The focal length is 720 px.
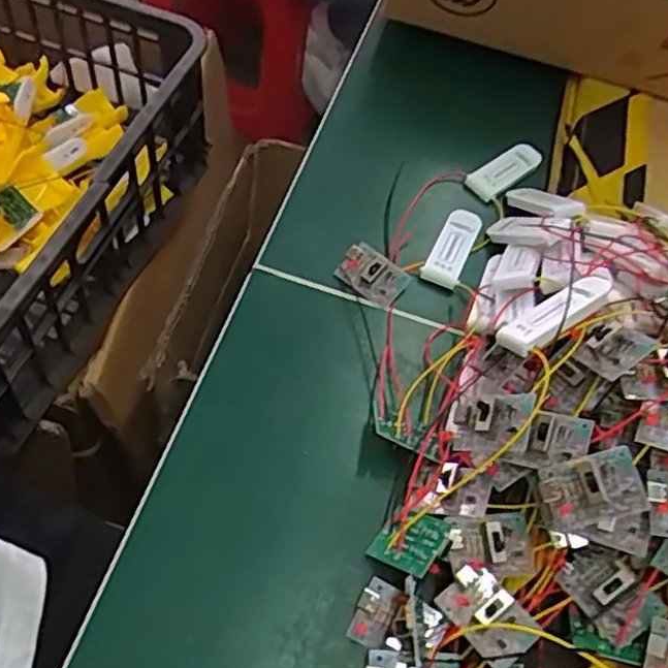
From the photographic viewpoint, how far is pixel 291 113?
1284 mm

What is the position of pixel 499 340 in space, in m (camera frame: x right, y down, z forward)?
(0.075, 0.003, 0.325)

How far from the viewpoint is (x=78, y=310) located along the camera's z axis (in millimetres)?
606

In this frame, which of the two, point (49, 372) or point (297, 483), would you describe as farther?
point (49, 372)

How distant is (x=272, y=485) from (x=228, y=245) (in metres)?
0.425

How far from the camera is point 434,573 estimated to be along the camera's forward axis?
290 millimetres

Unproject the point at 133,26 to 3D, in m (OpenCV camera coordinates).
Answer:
(-0.181, -0.278, 0.646)

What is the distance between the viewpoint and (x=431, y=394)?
0.359 meters

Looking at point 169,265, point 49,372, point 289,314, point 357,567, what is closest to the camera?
point 357,567

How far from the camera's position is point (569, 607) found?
0.934 feet

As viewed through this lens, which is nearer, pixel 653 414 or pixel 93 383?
pixel 653 414

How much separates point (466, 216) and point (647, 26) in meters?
0.159

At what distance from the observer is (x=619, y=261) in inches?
13.54

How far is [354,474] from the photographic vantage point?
0.343 meters

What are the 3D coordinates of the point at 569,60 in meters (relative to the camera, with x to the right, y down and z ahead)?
(0.153, -0.178, 0.469)

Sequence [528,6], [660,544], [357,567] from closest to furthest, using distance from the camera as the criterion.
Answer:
[660,544] → [357,567] → [528,6]

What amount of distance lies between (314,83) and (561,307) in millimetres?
1079

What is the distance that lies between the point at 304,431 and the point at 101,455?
0.387 metres

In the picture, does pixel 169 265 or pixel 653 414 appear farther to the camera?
pixel 169 265

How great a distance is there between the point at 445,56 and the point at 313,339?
0.258 metres

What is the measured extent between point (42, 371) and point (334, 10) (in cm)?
80.8

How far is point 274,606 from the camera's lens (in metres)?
0.304

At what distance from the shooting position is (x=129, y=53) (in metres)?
0.687
